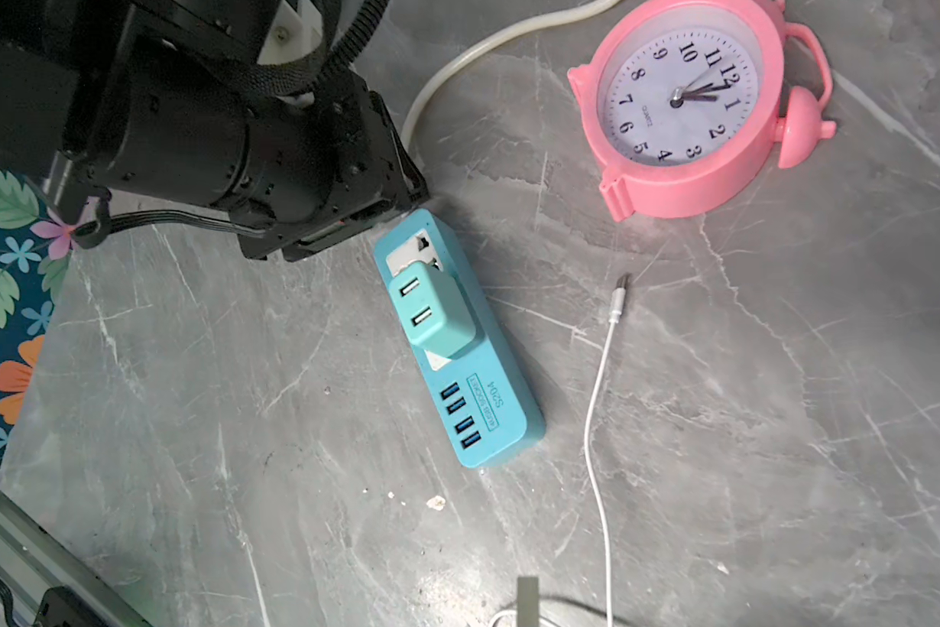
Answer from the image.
If every pixel's x is replaced by image width minus x, does the pink clock then sit to the left or right of the teal power strip? left
Which way should the pink clock be pushed to move it toward the middle of the photo, left or right? left
With y pointing up, when moving the mouse from the teal power strip to the pink clock, is the vertical offset negative or positive? positive
Picture a shutter sliding up over the image from the bottom. Which gets covered first: the pink clock or the teal power strip? the teal power strip
